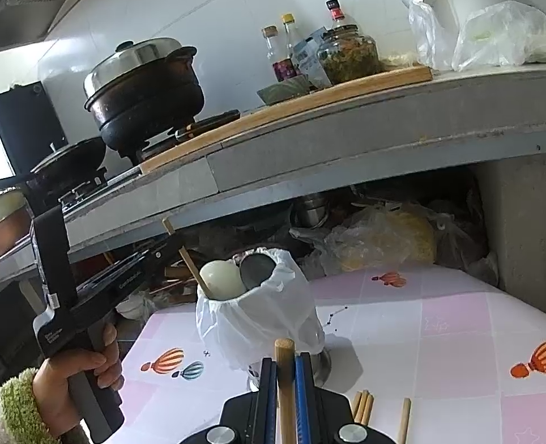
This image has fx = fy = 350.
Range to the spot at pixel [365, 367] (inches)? ~15.7 in
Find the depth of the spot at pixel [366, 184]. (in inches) ~34.5 in
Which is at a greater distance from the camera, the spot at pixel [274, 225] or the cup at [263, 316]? the spot at pixel [274, 225]
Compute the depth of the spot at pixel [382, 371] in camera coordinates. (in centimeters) ~38.4 cm
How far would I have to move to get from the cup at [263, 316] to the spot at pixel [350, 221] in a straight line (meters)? ~0.334 m
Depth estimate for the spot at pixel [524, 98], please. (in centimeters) ~29.9 cm
